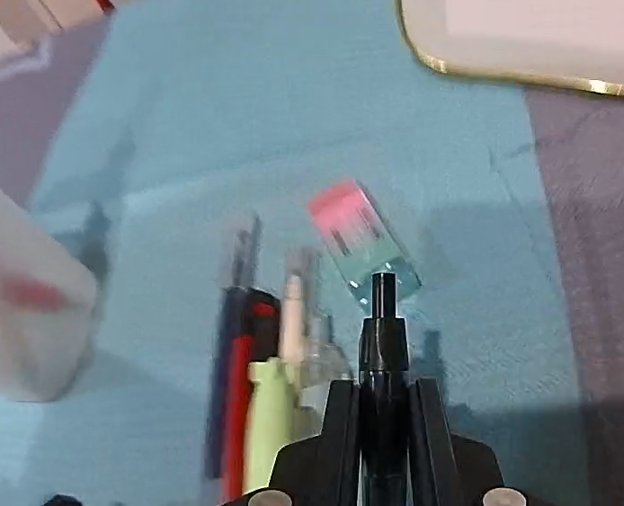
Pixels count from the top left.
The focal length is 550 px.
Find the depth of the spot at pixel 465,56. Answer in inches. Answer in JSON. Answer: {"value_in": 8.1}
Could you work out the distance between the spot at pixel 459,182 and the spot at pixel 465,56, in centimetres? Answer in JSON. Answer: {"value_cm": 5.7}
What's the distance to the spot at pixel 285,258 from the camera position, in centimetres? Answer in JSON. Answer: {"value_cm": 19.8}
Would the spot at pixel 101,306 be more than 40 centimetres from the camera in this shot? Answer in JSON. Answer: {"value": false}
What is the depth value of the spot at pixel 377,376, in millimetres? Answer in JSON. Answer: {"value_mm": 115}
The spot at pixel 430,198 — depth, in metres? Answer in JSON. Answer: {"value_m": 0.190}
